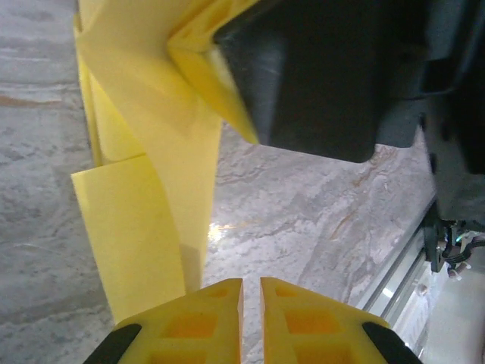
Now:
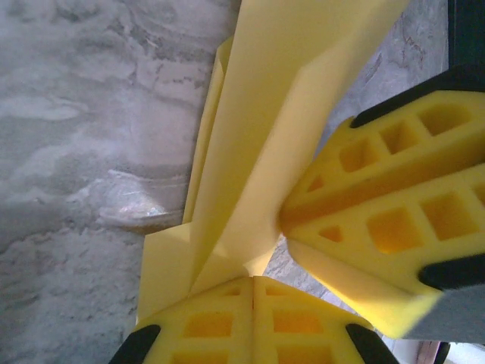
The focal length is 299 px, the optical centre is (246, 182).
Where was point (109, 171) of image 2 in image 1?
out of view
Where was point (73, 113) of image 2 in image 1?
out of view
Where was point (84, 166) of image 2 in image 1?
out of view
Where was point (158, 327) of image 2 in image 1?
on the gripper
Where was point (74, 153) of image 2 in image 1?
out of view
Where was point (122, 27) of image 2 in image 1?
out of view
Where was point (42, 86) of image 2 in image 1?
out of view
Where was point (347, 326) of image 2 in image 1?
on the gripper
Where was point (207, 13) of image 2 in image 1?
out of view
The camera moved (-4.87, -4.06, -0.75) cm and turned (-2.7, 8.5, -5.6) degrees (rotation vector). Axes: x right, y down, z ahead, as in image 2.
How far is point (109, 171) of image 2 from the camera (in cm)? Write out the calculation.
Same point in image 1: out of view, so can't triangulate
Depth by eye ≈ 5.6 cm
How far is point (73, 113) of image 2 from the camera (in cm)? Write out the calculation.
Same point in image 1: out of view, so can't triangulate
Depth by eye ≈ 5.0 cm
